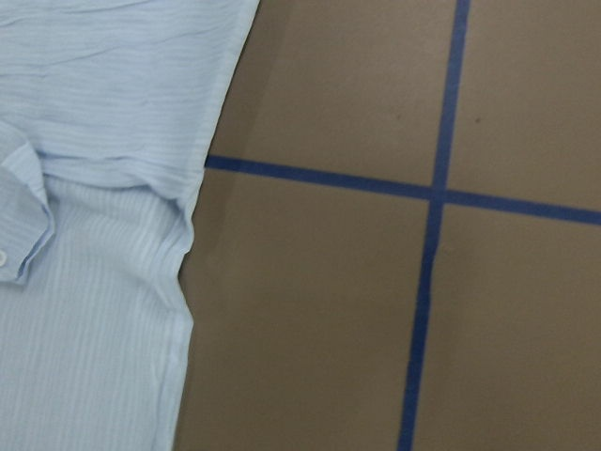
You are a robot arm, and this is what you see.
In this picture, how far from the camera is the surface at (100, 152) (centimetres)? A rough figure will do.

31

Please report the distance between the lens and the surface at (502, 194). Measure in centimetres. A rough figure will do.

30

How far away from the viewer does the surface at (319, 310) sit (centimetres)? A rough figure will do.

29

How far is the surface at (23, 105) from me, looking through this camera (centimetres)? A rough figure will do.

32

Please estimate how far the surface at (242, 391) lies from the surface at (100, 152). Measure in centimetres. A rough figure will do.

19

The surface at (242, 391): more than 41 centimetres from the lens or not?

No

